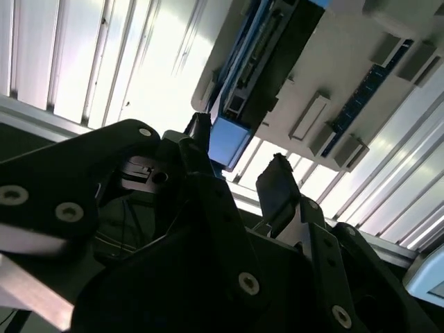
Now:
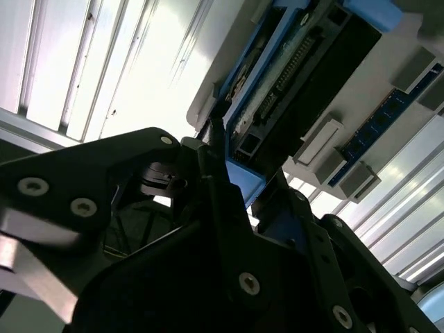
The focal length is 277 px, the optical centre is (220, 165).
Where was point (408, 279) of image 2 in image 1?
[408, 246]
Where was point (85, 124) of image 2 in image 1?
[103, 116]
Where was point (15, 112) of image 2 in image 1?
[44, 108]
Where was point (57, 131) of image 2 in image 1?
[80, 124]
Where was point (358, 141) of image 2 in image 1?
[345, 114]
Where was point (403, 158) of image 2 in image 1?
[390, 129]
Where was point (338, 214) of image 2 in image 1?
[335, 185]
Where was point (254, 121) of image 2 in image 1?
[237, 84]
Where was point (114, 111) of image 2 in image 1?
[128, 102]
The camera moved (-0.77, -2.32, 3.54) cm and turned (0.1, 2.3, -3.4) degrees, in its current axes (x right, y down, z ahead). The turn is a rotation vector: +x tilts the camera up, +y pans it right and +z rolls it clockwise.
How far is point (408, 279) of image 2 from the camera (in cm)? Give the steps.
Same point in image 1: (408, 246)
Lens distortion: small
Corrected for the turn = (408, 246) rotated by (-0.1, -2.3, 3.4) degrees = (387, 255)
Parallax in y = 255 - 279 = -24 px
Pixels from centre = 255 - 165 = 90 px
Depth = (focal length · move down - pixels from centre · move ahead) / parallax = (277 · (-2.32) - 90 · 3.54) / (-24) = (-642.64 - 318.6) / (-24) = -961.24 / (-24) = 40.1 cm
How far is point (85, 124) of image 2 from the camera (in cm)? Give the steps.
Same point in image 1: (103, 116)
Lens distortion: small
Corrected for the turn = (103, 116) rotated by (-0.1, -2.3, 3.4) degrees = (93, 108)
Parallax in y = 108 - 124 = -16 px
Pixels from centre = 108 - 165 = -57 px
Depth = (focal length · move down - pixels from centre · move ahead) / parallax = (277 · (-2.32) - (-57) · 3.54) / (-16) = (-642.64 - (-201.78)) / (-16) = -440.86 / (-16) = 27.6 cm
